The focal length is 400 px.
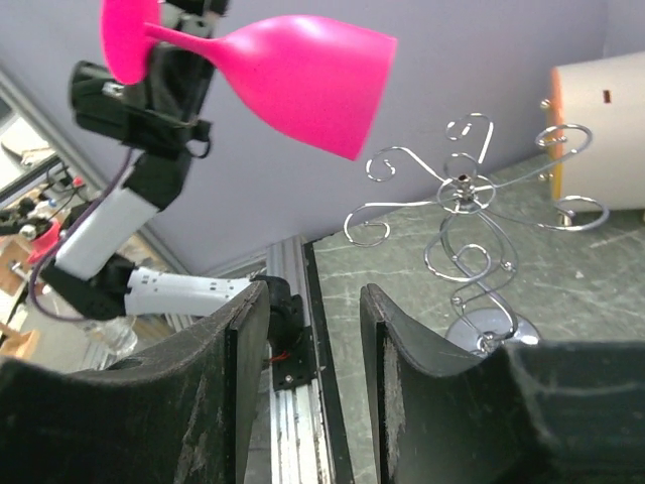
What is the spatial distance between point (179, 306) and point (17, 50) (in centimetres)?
50.2

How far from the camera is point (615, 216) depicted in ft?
2.270

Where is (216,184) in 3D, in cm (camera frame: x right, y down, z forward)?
(-24.4, -11.8, 85.0)

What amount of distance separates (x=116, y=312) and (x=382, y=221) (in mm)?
559

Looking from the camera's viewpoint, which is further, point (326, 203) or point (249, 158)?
point (326, 203)

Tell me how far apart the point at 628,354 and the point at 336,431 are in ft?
2.094

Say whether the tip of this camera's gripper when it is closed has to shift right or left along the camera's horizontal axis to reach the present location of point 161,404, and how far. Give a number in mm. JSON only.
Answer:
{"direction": "left", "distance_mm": 20}

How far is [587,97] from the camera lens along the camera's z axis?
1.837 ft

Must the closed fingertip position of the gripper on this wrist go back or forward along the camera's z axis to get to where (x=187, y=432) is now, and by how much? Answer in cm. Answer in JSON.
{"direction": "back", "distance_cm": 8.6}

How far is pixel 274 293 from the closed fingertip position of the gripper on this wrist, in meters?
0.524

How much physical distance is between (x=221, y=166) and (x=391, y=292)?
433 mm

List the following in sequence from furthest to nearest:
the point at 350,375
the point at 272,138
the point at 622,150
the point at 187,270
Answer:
the point at 187,270 → the point at 272,138 → the point at 350,375 → the point at 622,150

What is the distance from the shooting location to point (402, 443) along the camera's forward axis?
6.9 centimetres

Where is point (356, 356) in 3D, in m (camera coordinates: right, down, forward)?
(0.045, 0.202, 0.682)

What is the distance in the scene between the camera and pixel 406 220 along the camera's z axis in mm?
875

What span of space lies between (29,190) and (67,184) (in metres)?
0.075

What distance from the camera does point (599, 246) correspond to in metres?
0.661

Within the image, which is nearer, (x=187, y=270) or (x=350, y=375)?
(x=350, y=375)

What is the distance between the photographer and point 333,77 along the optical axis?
0.740 feet

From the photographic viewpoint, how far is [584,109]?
1.830ft

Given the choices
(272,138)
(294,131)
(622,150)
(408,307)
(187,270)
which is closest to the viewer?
(294,131)

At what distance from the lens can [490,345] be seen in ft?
1.899

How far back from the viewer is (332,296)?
0.797 metres

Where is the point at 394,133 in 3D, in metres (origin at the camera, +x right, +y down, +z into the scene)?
(0.135, -0.222, 0.832)

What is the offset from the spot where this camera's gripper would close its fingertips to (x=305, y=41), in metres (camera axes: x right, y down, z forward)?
(-0.011, -0.129, 0.075)

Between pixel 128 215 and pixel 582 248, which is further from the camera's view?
pixel 582 248

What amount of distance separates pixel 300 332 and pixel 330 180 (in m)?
0.340
